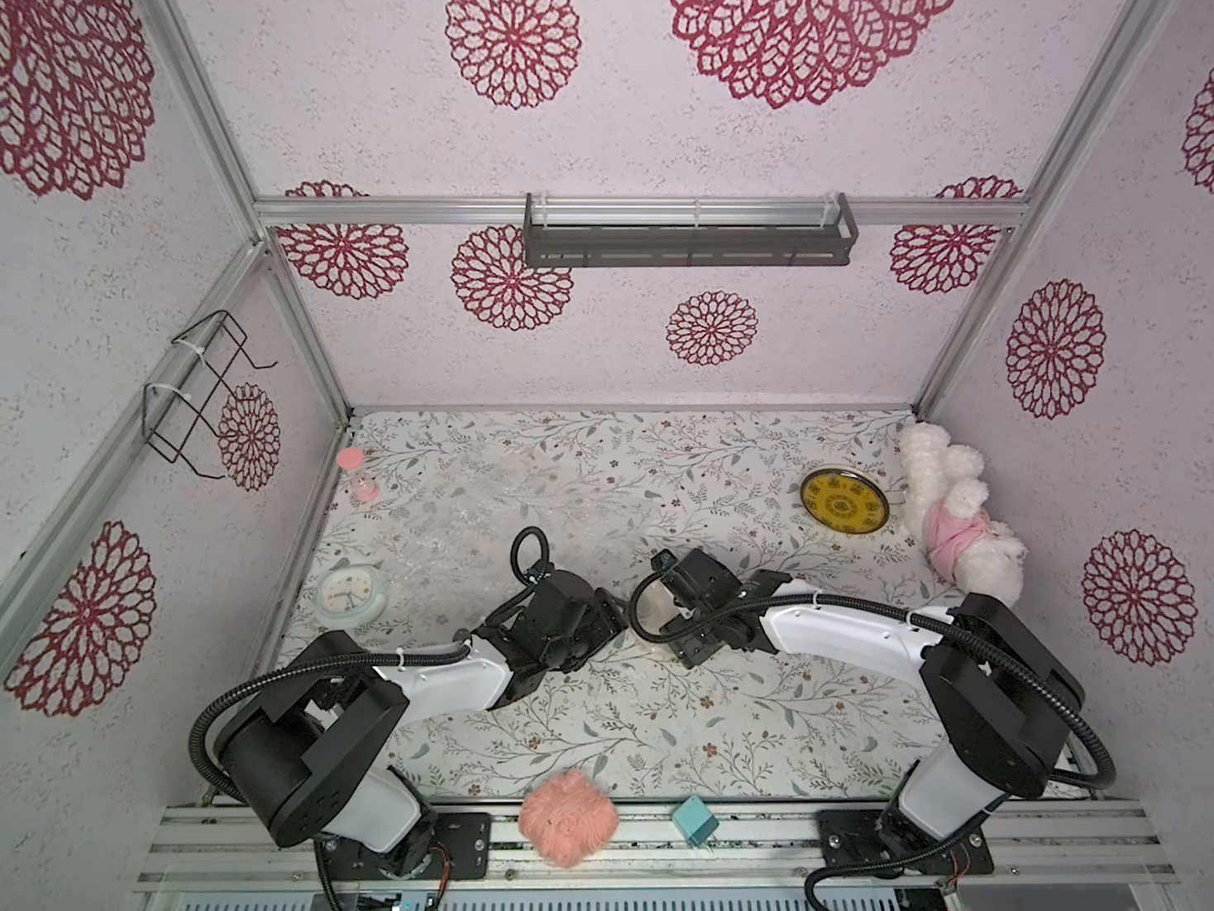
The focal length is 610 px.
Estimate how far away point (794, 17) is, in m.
0.772
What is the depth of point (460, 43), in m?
0.787
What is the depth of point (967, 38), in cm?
79.1
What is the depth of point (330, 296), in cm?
107.3
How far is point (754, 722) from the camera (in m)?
0.856
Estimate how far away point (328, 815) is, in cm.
46.1
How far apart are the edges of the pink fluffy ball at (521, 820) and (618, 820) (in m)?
0.117
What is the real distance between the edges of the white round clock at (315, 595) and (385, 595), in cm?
11.2
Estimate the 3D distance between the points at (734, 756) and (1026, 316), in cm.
82.8
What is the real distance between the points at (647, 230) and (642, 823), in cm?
83.7
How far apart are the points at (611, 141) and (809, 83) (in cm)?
27.6
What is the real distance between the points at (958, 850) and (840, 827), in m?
0.138
